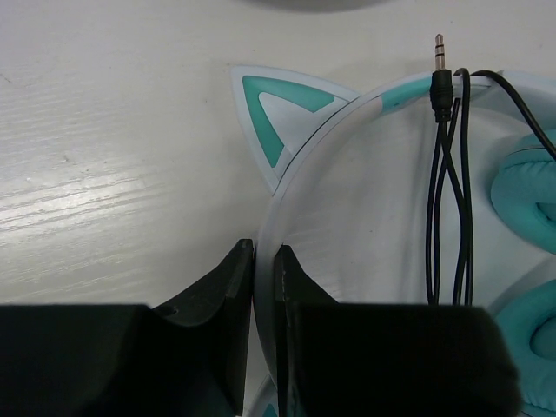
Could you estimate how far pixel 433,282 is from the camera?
approximately 7.2 inches
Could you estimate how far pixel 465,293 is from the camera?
approximately 7.0 inches
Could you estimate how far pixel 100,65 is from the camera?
approximately 5.4 inches
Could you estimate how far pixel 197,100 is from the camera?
approximately 5.8 inches
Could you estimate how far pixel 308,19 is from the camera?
approximately 6.2 inches
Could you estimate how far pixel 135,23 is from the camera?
approximately 5.5 inches
